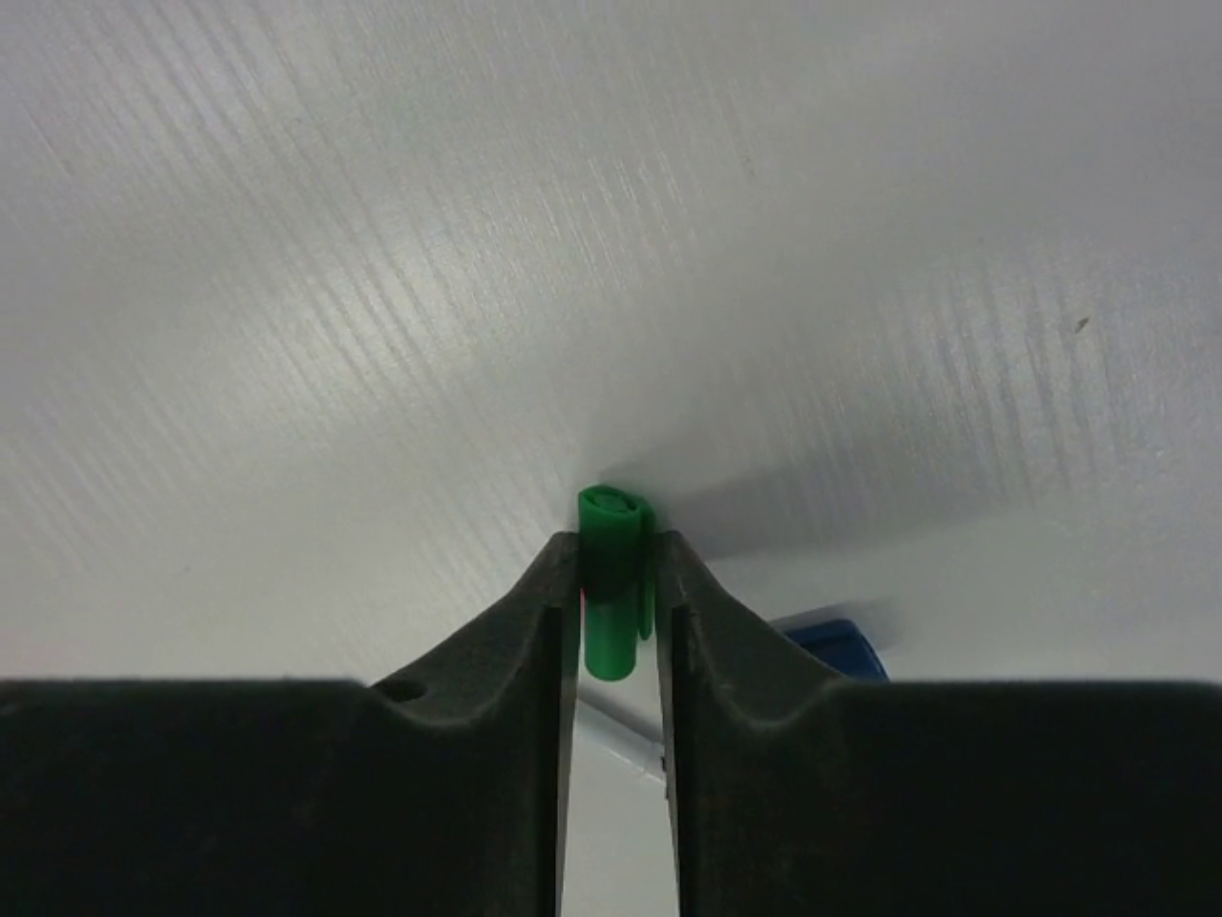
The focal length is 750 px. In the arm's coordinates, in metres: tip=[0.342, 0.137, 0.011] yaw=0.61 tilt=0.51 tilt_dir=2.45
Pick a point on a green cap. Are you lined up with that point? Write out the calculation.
Green cap: pixel (617, 524)
Where the gripper would land: (617, 548)
Error right in the image ≈ 0.000 m
Error up in the image ≈ 0.009 m
Image right, in the arm's axes = (cos(yaw), sin(yaw)) = (cos(0.61), sin(0.61)) = (0.820, 0.573)
Image up, in the arm's axes = (-sin(yaw), cos(yaw)) = (-0.573, 0.820)
Move = error right × image right + error up × image up = 0.000 × (0.820, 0.573) + 0.009 × (-0.573, 0.820) = (-0.005, 0.007) m
New position = tip + move = (0.342, 0.137) + (-0.005, 0.007) = (0.337, 0.144) m
Length of the move = √((-0.005)² + 0.007²) = 0.009 m
Lined up (within 0.02 m)? 0.009 < 0.02, so yes
